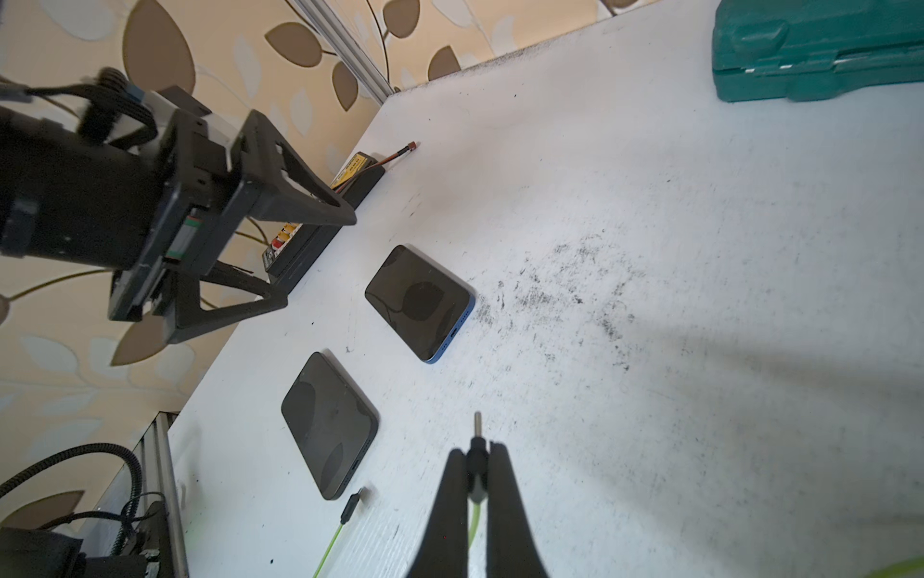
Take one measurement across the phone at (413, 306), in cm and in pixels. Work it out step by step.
Actual span: about 7.3 cm
Edge pixels: (396, 332), (439, 269)
Apparent span = sqrt((439 - 396)^2 + (332 - 269)^2) = 76 px
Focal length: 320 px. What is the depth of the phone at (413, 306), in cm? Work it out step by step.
Distance from the camera = focal length * actual span / apparent span = 320 * 7.3 / 76 = 30.7 cm
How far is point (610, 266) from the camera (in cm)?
23.7
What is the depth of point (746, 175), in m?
0.214
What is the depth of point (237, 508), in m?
0.338
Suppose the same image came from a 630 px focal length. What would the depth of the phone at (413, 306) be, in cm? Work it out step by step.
Distance from the camera = focal length * actual span / apparent span = 630 * 7.3 / 76 = 60.5 cm
